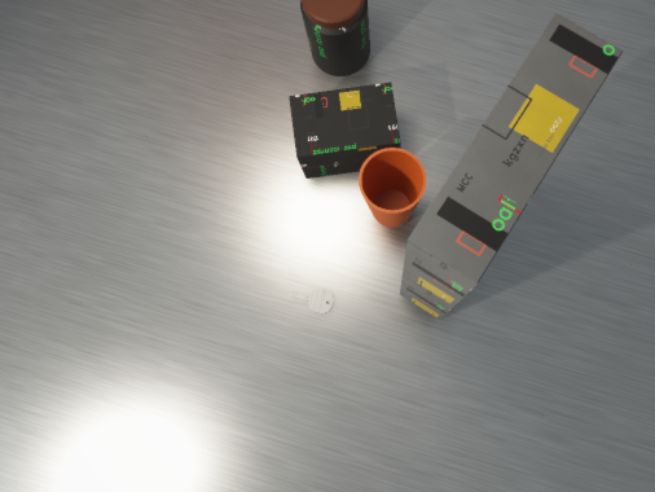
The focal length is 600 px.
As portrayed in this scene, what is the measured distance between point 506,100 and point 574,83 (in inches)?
1.89

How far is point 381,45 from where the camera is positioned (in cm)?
74.7

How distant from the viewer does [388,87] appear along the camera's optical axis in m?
0.654

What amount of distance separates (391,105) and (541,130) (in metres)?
0.273

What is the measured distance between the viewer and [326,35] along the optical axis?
2.138ft

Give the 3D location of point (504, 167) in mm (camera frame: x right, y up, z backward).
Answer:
(119, 53, -396)

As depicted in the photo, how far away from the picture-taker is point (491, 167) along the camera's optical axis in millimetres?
396

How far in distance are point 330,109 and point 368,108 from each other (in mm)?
40

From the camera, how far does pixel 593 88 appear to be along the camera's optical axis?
40.0 cm

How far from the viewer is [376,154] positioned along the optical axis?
0.610 meters

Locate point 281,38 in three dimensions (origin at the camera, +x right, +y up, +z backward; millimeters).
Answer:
(-55, 256, -762)

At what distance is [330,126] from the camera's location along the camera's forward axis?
2.139 ft

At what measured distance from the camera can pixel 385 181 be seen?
68.1 centimetres

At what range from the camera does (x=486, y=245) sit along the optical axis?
0.386 meters

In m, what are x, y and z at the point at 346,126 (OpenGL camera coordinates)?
(0.021, 0.128, -0.650)

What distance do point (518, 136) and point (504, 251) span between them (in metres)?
0.302

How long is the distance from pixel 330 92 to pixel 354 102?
2.8 centimetres
